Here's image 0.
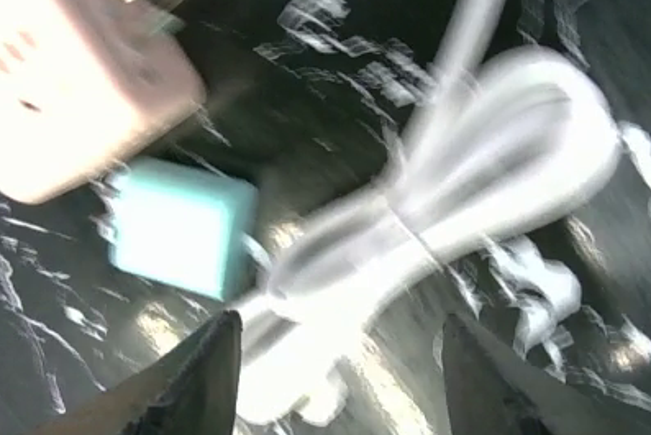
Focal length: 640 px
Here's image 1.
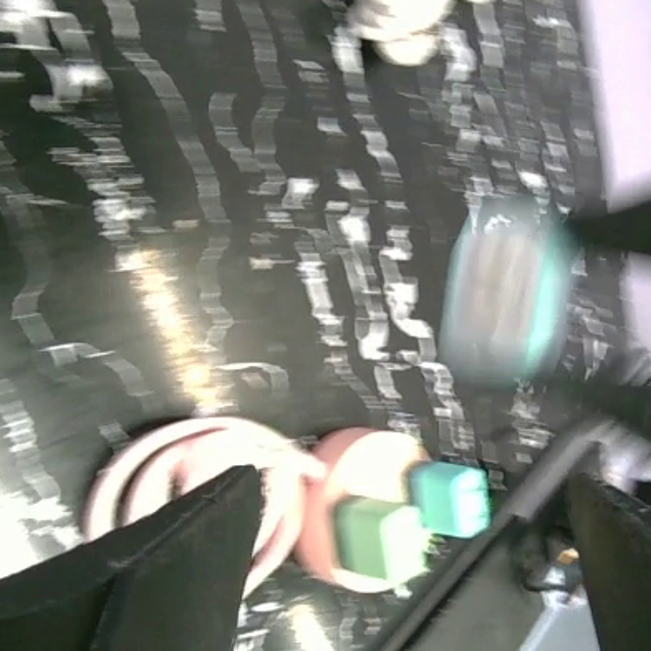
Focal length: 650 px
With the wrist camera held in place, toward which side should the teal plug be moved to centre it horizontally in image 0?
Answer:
right
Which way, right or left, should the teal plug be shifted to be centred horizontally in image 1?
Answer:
left
